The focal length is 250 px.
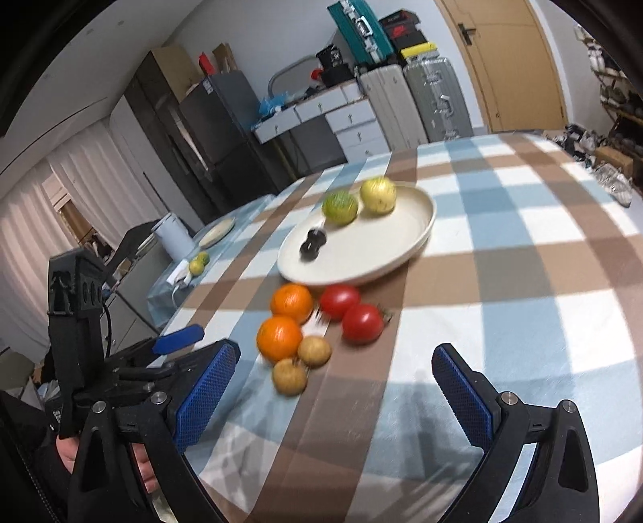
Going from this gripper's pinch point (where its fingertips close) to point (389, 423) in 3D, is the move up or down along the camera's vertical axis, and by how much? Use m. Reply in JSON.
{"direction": "down", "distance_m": 0.054}

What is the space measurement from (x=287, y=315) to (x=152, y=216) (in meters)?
3.780

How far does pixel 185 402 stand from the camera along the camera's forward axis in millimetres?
65

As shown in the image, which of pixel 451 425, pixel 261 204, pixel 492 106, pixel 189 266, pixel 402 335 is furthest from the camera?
pixel 492 106

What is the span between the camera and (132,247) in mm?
1285

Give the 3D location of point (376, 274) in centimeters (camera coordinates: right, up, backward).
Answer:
(3.7, 0.3, -21.0)

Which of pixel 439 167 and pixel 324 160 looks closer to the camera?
pixel 439 167

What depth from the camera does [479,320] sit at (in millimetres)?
155

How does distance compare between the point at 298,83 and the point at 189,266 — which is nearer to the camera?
the point at 189,266

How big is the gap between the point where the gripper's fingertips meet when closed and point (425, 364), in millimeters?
69

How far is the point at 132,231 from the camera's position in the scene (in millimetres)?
1498

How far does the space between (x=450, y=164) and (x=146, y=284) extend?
141.2cm

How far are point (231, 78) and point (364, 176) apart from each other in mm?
2358

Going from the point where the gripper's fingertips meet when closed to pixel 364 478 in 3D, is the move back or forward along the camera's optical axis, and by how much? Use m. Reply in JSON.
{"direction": "back", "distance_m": 0.020}

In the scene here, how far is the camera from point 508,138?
358 millimetres

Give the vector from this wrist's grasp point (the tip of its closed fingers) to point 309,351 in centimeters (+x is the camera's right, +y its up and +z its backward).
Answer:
(-1.9, -1.7, -4.8)

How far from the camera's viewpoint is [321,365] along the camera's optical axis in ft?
0.614

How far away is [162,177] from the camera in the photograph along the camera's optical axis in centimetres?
253.6

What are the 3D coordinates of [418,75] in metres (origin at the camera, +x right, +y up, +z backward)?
(0.600, 1.421, -1.218)

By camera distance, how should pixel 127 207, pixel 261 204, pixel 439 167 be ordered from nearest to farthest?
pixel 439 167 < pixel 261 204 < pixel 127 207

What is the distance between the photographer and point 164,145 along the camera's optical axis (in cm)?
219.4

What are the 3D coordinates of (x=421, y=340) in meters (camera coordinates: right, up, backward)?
(0.064, -0.045, -0.167)

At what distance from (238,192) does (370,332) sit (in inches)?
104.24

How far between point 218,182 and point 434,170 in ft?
8.722

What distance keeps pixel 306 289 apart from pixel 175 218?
1135mm

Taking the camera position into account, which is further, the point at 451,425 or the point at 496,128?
the point at 496,128

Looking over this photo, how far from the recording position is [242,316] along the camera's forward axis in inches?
11.21
